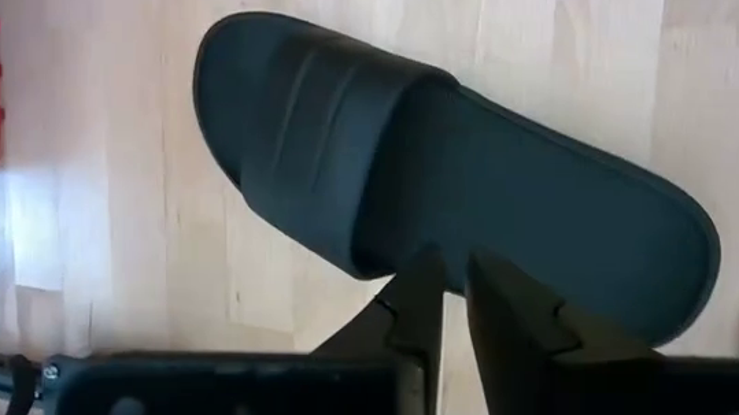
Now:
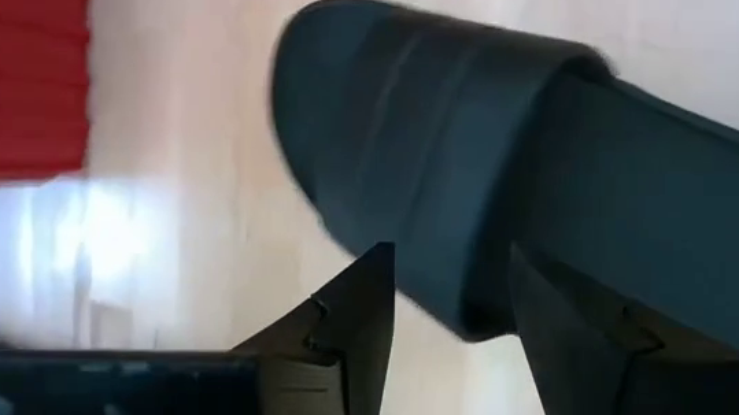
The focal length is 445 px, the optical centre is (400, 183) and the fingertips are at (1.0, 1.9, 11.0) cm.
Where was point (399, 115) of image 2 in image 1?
[302, 117]
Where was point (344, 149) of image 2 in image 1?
[261, 144]
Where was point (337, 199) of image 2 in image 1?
[258, 182]
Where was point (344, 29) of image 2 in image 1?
[257, 41]
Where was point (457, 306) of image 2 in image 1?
[348, 253]
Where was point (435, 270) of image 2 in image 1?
[333, 229]
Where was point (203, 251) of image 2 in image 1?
[134, 233]
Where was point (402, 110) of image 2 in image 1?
[304, 112]
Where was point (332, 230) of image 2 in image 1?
[254, 208]
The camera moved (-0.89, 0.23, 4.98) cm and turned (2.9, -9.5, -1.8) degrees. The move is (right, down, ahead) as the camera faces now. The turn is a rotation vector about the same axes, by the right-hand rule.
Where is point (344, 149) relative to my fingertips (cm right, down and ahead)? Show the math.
Same point in image 1: (261, 144)
Lens distortion: small, but the parallax is too slight for a reliable depth
Depth ~ 15.9 cm
Right of the camera = (x - centre x) * depth / focal length = (344 - 400) * 15.9 / 445 = -2.0 cm
Down from the camera = (y - centre y) * depth / focal length = (149 - 183) * 15.9 / 445 = -1.2 cm
Offset = (right, down, depth) - fingertips = (-2.0, -1.2, 15.9) - (1.0, 1.9, 11.0) = (-3.0, -3.1, 4.9) cm
Between the fingers? no
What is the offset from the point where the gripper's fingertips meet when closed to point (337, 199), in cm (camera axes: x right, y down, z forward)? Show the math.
Same point in image 1: (258, 182)
Lens distortion: small
Corrected for the turn = (258, 182) rotated by (-2.9, 9.5, 1.8) degrees = (336, 201)
Disparity in y = 201 - 199 = 2 px, too small to triangulate
Depth ~ 16.0 cm
Right of the camera = (x - centre x) * depth / focal length = (337 - 400) * 16.0 / 445 = -2.3 cm
Down from the camera = (y - centre y) * depth / focal length = (199 - 183) * 16.0 / 445 = 0.6 cm
Offset = (right, down, depth) - fingertips = (-2.3, 0.6, 16.0) - (1.0, 1.9, 11.0) = (-3.3, -1.3, 5.0) cm
Between the fingers? no
